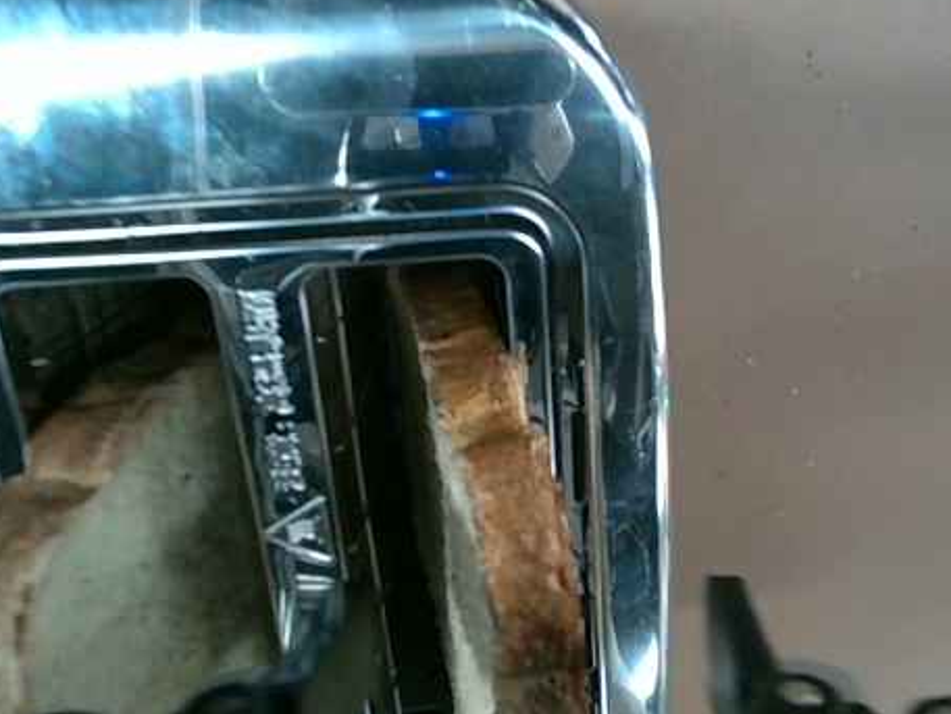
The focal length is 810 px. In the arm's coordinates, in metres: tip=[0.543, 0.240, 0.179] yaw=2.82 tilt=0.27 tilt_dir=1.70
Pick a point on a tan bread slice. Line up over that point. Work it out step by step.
Tan bread slice: pixel (494, 544)
Going straight down, the gripper lands at: (540, 613)
Gap right in the image ≈ -0.008 m
Gap up in the image ≈ 0.032 m
Image right, in the arm's axes = (cos(yaw), sin(yaw)) = (cos(2.82), sin(2.82)) = (-0.949, 0.316)
Image up, in the arm's axes = (-sin(yaw), cos(yaw)) = (-0.316, -0.949)
Move = gap right * image right + gap up * image up = -0.008 * (-0.949, 0.316) + 0.032 * (-0.316, -0.949) = (-0.003, -0.033) m
Goal = tip + move = (0.543, 0.240) + (-0.003, -0.033) = (0.540, 0.207) m
Distance to move = sqrt((-0.003)^2 + (-0.033)^2) = 0.033 m
Lined up before the move (within 0.02 m)? 0.033 >= 0.02, so no
